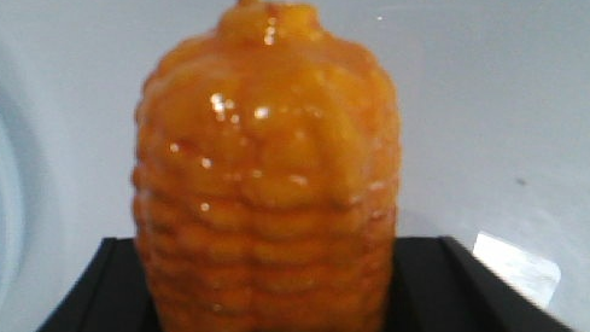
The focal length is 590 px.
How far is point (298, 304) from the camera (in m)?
0.087
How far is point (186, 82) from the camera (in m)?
0.085
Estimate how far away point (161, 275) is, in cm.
9.0
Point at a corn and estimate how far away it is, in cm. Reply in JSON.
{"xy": [264, 176], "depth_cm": 8.2}
